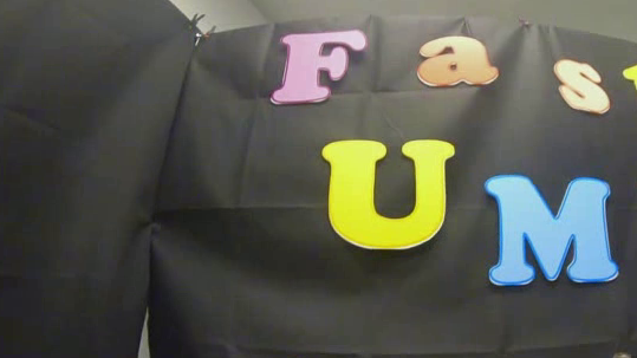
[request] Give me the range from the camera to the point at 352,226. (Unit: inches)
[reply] Around 34.9 in.
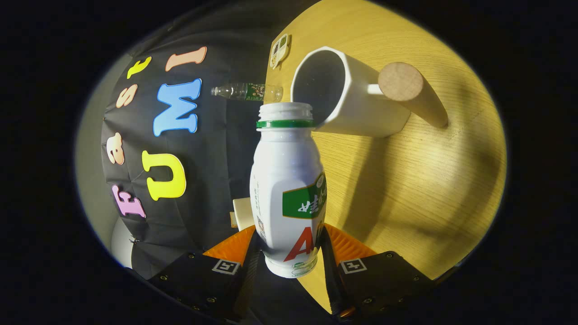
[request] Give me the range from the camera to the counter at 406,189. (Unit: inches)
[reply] Around 5.1 in.
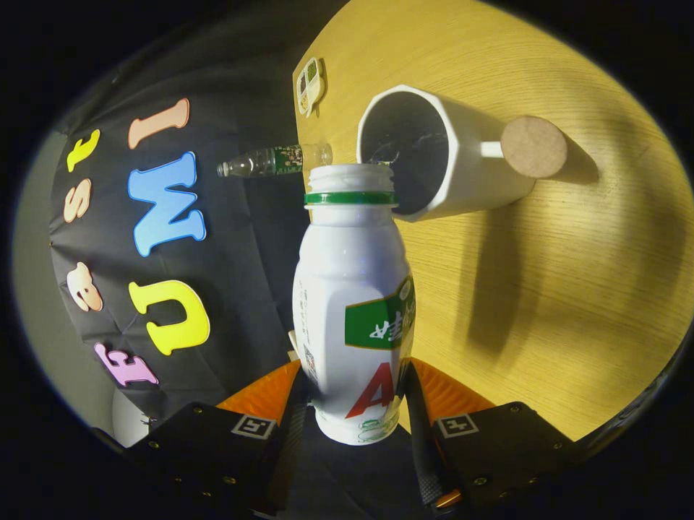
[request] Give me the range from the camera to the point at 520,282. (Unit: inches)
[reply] Around 6.2 in.
